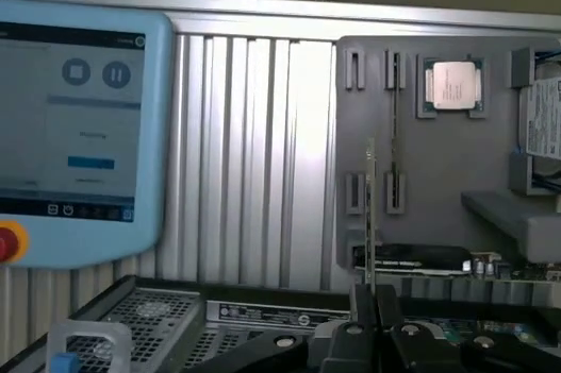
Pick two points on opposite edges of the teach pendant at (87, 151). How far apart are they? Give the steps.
Real size ~ 22.3 cm
Endpoints: (87, 5), (87, 266)
Size in pixels = 266 - 5 = 261 px
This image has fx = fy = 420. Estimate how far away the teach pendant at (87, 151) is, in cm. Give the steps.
Depth = focal length * real size / size in pixels = 420 * 22.3 / 261 = 35.9 cm
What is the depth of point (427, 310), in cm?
38.9
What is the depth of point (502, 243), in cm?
39.3
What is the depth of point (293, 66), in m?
0.39
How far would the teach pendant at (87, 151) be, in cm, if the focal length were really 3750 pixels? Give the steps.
Depth = focal length * real size / size in pixels = 3750 * 22.3 / 261 = 320.4 cm
